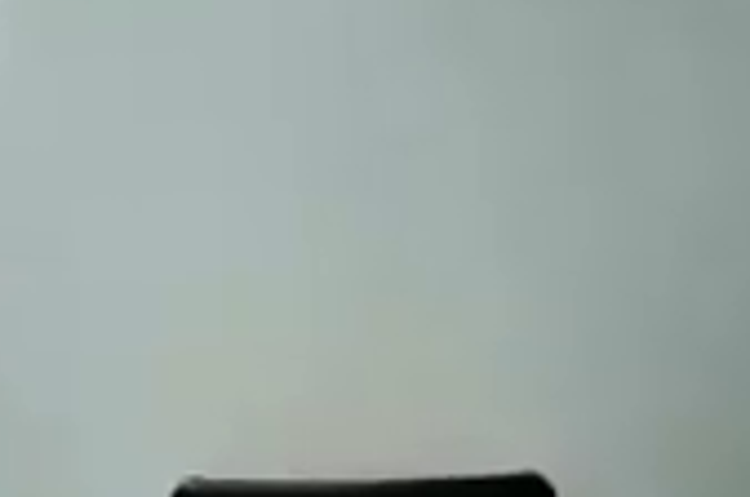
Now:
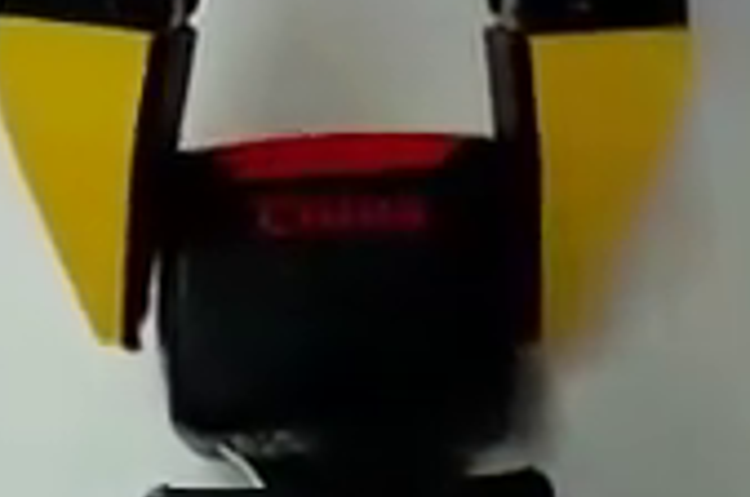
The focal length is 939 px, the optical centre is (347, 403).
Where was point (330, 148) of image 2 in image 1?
moved
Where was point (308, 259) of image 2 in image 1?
moved
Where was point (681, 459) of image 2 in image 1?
[731, 496]
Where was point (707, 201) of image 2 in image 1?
out of view
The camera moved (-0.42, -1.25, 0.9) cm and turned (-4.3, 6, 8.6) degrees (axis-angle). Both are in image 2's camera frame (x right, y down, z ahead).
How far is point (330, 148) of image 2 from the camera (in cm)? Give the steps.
In image 1: it moved, so can't triangulate
Estimated depth: about 12.4 cm
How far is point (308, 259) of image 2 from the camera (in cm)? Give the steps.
In image 1: it moved, so can't triangulate
Estimated depth: about 12.2 cm
